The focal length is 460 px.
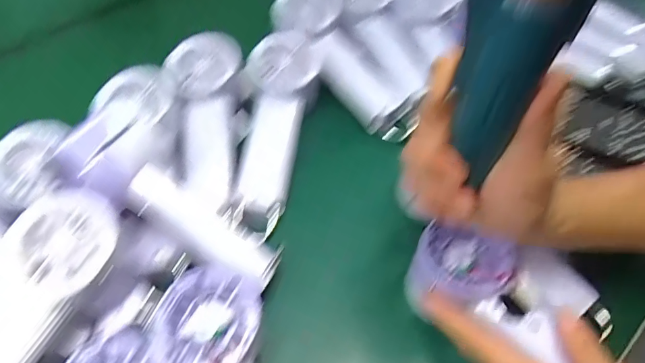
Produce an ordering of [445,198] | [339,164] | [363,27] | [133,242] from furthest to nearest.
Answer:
[363,27] → [339,164] → [133,242] → [445,198]

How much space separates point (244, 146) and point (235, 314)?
0.18m

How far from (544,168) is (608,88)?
1.065 ft

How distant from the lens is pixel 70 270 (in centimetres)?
28.0

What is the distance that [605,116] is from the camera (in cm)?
46.5

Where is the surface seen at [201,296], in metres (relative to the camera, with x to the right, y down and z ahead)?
(-0.078, 0.074, 0.296)

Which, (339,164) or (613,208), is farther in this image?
(339,164)

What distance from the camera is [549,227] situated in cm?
28.3

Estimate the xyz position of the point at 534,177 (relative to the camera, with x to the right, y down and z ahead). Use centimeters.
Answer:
(11.3, -0.2, 24.2)

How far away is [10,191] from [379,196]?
0.32 metres

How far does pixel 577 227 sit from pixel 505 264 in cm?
5.6

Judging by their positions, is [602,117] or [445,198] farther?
[602,117]

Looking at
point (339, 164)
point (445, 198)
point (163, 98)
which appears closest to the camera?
point (445, 198)

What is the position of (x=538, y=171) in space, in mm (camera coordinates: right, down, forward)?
(114, -5, 240)

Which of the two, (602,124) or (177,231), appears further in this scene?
(602,124)

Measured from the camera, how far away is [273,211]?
15.32 inches

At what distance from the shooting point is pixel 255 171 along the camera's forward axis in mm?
430

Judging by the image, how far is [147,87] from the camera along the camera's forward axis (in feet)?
1.28

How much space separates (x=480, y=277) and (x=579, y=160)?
0.19 m

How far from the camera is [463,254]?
0.33 m

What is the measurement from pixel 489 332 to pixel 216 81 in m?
0.30

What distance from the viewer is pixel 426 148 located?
0.817 ft

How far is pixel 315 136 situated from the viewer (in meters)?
0.44
